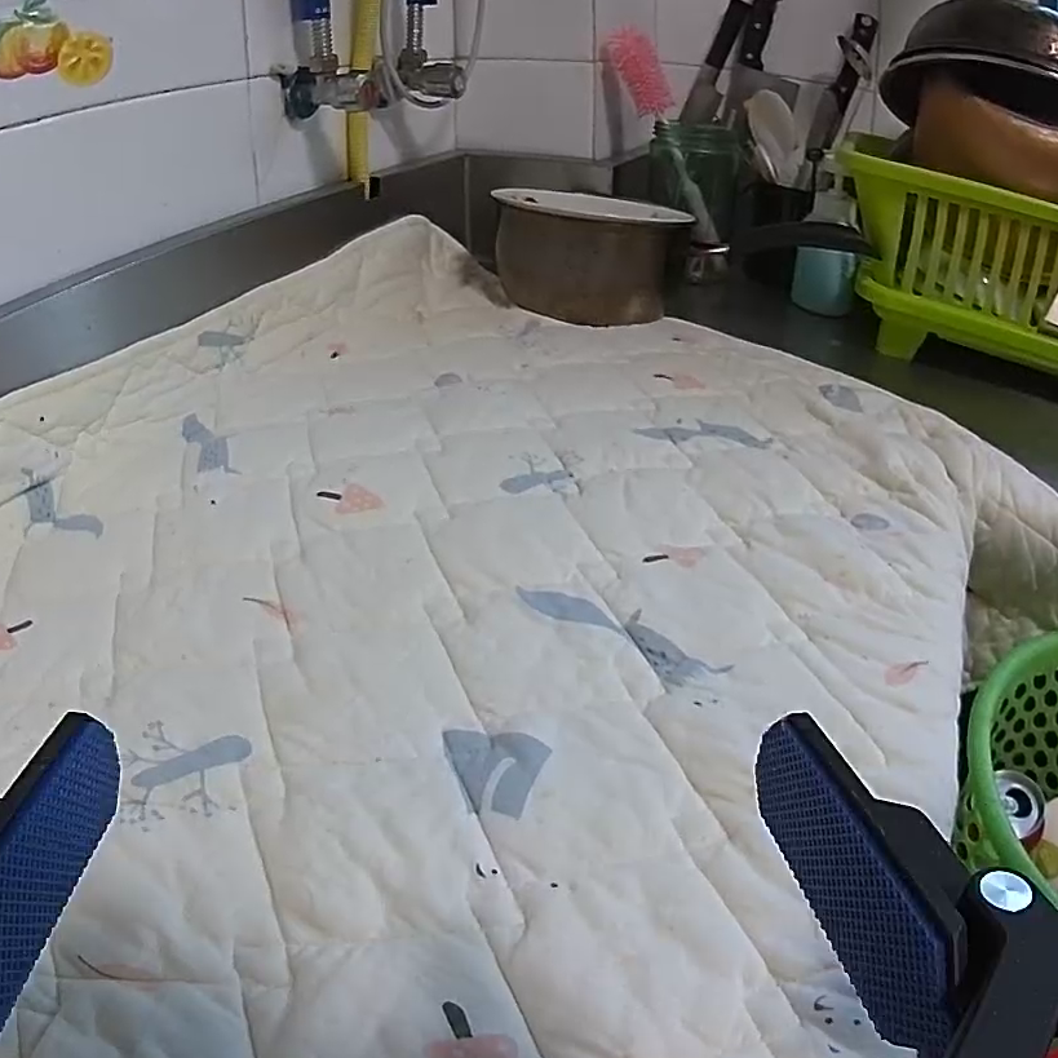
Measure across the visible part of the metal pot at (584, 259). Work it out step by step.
Actual size ≈ 14.8 cm
Edges: (496, 246), (665, 271)
Size in the image = √((665 − 496)² + (271 − 246)²) = 171 px
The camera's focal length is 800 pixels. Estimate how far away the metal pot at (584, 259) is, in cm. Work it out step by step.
Distance = focal length × actual size / size in the image = 800 × 14.8 / 171 = 69.2 cm
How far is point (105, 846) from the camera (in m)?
0.245
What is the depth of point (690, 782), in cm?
26.9
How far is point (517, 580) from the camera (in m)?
0.373
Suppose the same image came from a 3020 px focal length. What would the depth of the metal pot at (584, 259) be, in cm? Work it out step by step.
Distance = focal length × actual size / size in the image = 3020 × 14.8 / 171 = 261.4 cm
